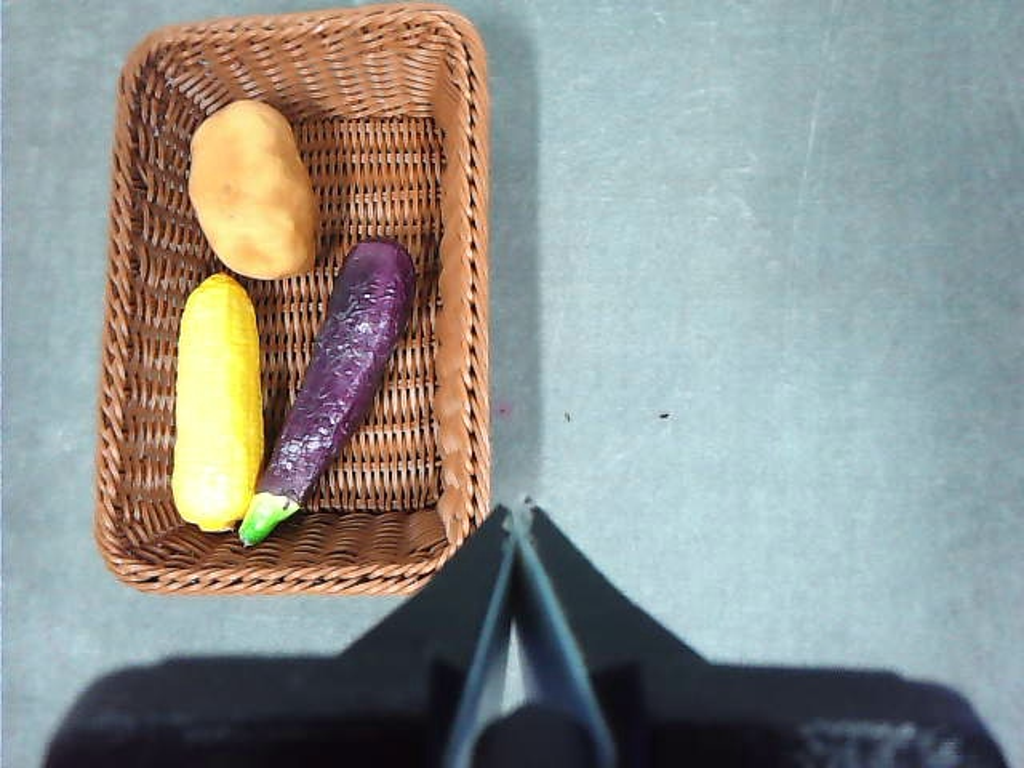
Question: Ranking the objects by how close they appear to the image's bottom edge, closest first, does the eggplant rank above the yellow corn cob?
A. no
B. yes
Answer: A.

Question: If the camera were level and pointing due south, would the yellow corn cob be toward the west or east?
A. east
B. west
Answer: A.

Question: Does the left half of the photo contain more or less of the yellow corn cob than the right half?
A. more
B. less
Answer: A.

